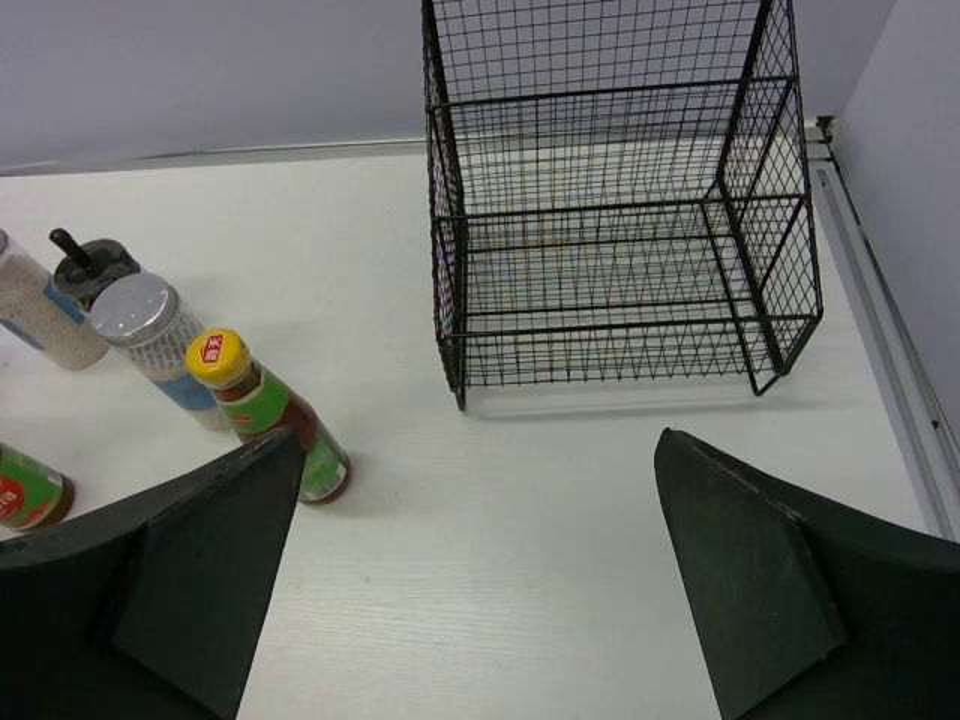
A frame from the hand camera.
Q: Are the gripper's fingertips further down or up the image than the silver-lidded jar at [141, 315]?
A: Down.
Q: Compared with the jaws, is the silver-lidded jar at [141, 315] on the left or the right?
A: Left.
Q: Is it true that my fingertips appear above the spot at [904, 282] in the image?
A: No.
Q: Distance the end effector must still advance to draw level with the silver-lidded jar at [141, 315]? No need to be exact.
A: 0.20 m.
